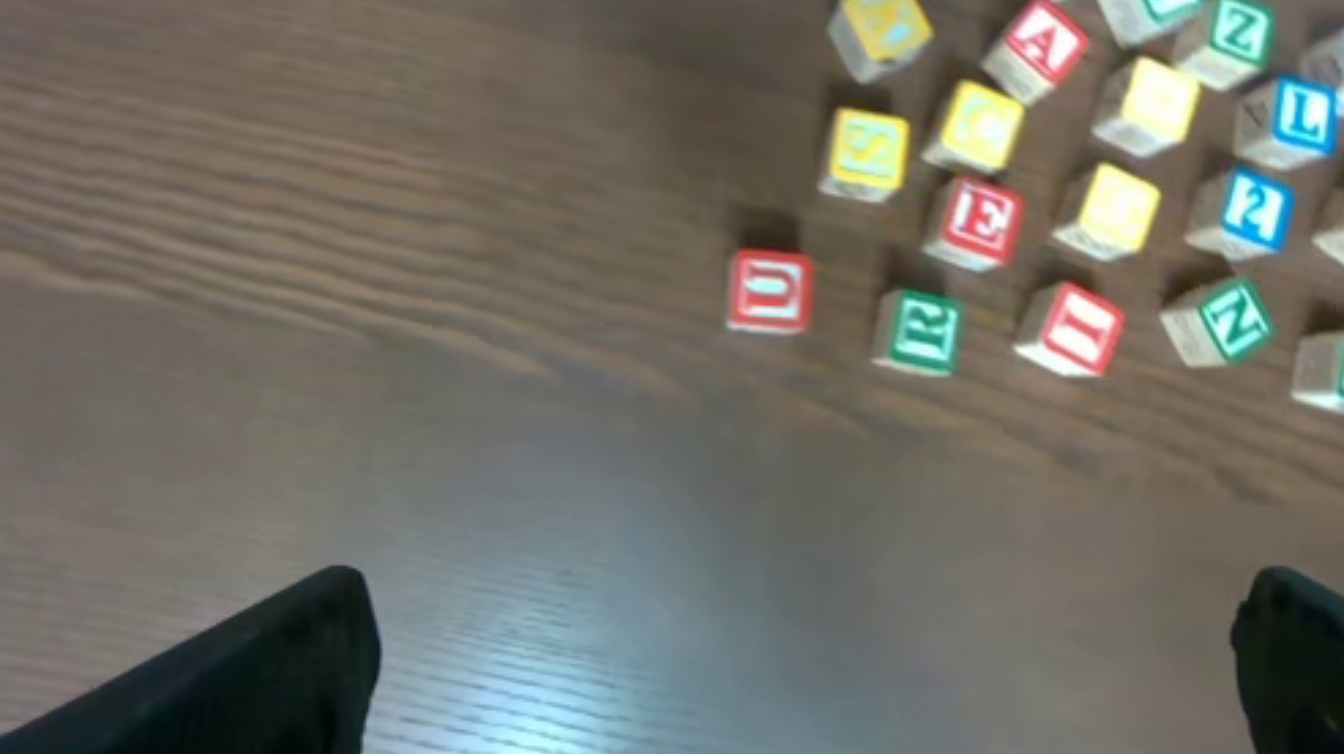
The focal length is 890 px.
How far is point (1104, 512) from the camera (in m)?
0.399
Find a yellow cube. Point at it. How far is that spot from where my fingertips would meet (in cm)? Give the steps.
Where the fingertips would meet: at (790, 620), depth ~ 9.5 cm
Yellow cube: at (971, 143), depth ~ 37.5 cm
Ahead = object depth - fingertip depth = 37.5 - 9.5 = 28.0 cm
Right of the fingertips ~ 7.4 cm
Down from the fingertips ~ -10.3 cm
Distance = sqrt(ahead**2 + right**2 + down**2) = sqrt(28.0**2 + 7.4**2 + (-10.3)**2) = 30.7 cm
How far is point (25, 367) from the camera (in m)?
0.341
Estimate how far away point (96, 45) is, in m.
0.356
